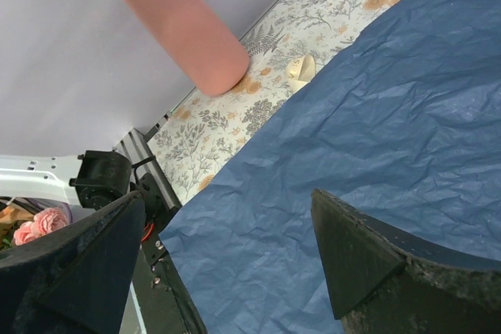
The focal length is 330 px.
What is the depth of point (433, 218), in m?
0.303
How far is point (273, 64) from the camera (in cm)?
60.1
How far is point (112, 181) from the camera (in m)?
0.471
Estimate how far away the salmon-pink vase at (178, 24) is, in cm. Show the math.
Physical size ≈ 10.4 cm
Edges: (159, 42), (204, 3)
Apparent size = √((204 − 159)² + (42 − 3)²) = 60 px
Depth = focal length × physical size / apparent size = 330 × 10.4 / 60 = 57.2 cm
